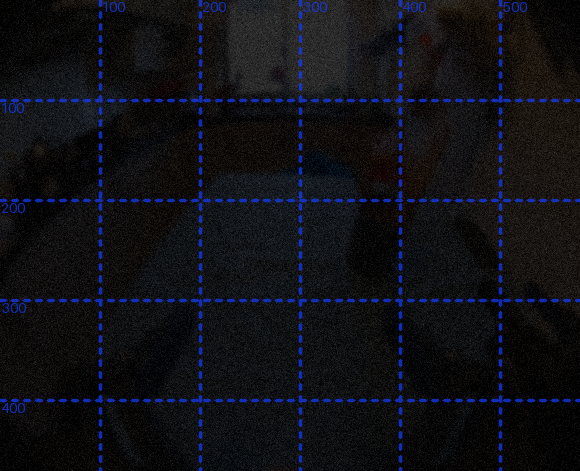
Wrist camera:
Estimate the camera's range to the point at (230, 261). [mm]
334 mm
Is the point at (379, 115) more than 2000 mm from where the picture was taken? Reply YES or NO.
NO
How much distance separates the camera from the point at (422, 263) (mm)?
334 mm
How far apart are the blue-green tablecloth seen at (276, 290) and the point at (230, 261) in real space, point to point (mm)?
88 mm
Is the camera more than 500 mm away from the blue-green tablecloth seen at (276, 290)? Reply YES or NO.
NO
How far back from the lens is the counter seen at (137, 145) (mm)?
908 mm
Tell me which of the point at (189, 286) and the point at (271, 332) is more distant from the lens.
The point at (189, 286)
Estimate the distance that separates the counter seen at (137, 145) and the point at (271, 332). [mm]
1201 mm
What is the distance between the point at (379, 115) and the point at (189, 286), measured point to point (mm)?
1758 mm
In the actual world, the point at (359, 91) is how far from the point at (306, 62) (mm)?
541 mm
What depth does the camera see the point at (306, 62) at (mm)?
1478 mm
